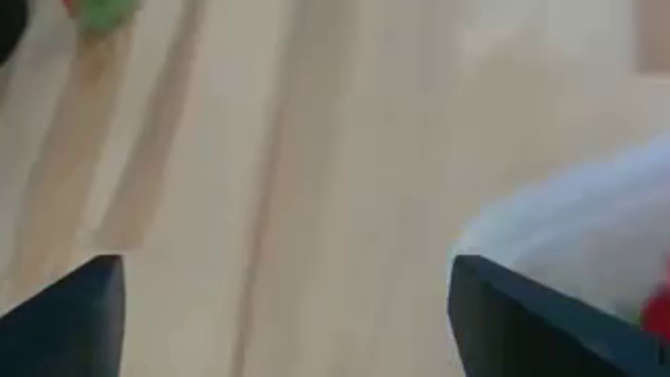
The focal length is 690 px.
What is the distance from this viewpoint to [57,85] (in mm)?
373

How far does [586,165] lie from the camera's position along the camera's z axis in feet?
0.852

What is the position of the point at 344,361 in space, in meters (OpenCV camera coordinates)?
(0.003, 0.064, 0.260)

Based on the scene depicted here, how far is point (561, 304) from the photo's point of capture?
92 millimetres

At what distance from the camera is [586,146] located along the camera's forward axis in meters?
0.263

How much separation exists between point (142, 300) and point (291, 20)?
152mm

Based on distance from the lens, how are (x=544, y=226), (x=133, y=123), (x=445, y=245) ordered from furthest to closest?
(x=133, y=123), (x=445, y=245), (x=544, y=226)

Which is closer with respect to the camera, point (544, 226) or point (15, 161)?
point (544, 226)

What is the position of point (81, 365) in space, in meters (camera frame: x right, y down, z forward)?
(-0.030, 0.021, 0.078)

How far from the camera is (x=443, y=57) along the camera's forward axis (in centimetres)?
29.8

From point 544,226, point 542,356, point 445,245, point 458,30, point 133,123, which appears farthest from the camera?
point 133,123

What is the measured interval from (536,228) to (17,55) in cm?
33.4

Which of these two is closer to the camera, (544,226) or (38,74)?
(544,226)

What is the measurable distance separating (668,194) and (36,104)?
31.8cm

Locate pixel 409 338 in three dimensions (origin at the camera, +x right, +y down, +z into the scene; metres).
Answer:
(0.026, 0.054, 0.255)

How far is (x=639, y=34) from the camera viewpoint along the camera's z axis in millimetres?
274

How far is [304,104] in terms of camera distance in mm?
311

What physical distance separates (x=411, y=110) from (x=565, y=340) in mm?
217

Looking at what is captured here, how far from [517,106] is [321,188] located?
0.084m

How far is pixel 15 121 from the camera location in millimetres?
373

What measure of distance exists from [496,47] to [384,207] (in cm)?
8.1

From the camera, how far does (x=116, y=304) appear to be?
0.309 feet

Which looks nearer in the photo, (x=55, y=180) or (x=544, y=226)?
(x=544, y=226)
